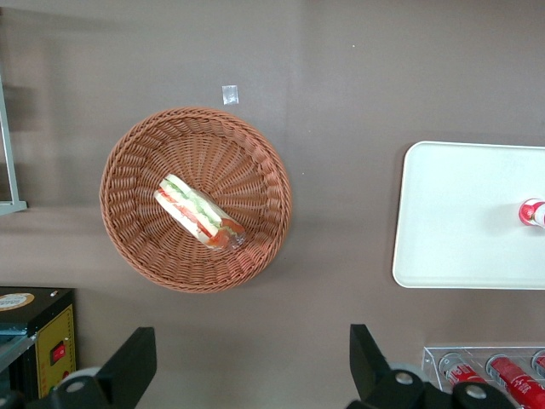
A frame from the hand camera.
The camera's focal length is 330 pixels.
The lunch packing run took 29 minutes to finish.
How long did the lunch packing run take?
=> 29 minutes
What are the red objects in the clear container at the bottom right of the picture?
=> Drink cans
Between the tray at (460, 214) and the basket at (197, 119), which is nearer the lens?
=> The basket.
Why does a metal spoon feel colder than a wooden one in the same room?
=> Metal conducts heat away from your hand faster than wood does.
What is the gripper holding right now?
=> Nothing
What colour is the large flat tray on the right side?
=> White
